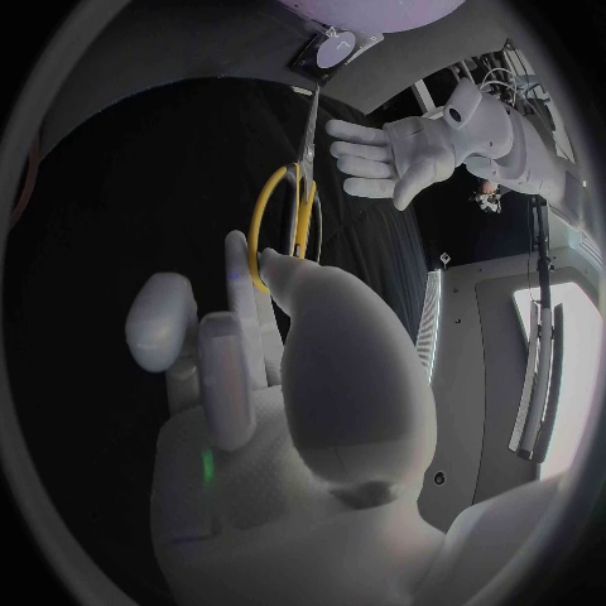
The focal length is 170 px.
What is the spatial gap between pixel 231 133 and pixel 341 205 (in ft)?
1.913

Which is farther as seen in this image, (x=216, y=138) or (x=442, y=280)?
(x=442, y=280)

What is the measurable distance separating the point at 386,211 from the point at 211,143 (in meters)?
1.316

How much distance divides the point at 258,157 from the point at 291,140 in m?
0.213

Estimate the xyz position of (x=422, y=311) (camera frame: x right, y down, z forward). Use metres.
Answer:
(1.584, 0.086, 1.834)

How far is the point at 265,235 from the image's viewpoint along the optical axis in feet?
1.737

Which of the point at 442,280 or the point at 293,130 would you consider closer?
the point at 293,130

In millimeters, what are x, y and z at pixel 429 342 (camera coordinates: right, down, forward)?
(1407, 342, 1481)

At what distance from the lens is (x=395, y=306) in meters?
1.216

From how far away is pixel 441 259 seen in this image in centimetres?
207.9

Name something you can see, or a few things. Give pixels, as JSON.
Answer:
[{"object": "packet", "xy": [332, 52]}]

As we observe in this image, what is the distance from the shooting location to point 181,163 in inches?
13.92

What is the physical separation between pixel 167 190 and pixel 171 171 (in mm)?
51

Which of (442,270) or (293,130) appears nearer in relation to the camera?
(293,130)

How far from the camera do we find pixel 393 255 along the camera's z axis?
4.056ft

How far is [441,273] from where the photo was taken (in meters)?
2.064

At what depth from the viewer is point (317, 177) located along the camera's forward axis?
70.6cm

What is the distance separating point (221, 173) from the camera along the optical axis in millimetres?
435
